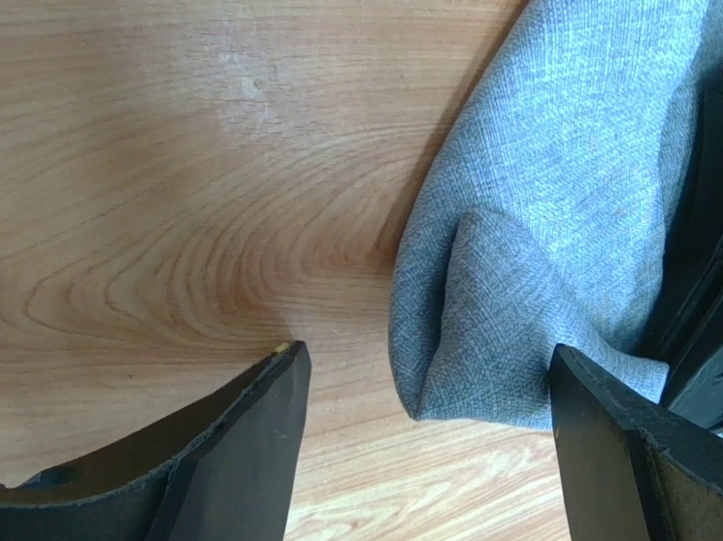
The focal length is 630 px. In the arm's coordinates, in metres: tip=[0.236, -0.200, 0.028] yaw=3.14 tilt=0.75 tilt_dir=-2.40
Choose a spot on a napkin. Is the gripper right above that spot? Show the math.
Napkin: pixel (531, 258)
Where the gripper would land: (428, 358)
Offset right in the picture ~ 0.030 m
Offset up in the picture ~ 0.019 m
Picture right, in the arm's axes = (cos(yaw), sin(yaw)) = (cos(3.14), sin(3.14)) = (-1.000, 0.002)
Picture up, in the arm's axes = (-sin(yaw), cos(yaw)) = (-0.002, -1.000)
Move = offset right * picture right + offset up * picture up = 0.030 * (-1.000, 0.002) + 0.019 * (-0.002, -1.000) = (-0.030, -0.019) m
Goal = tip + move = (0.236, -0.200) + (-0.030, -0.019) = (0.206, -0.219) m
Length of the move = sqrt((-0.030)**2 + (-0.019)**2) = 0.036 m
Lined up (within 0.02 m)? 0.036 >= 0.02, so no
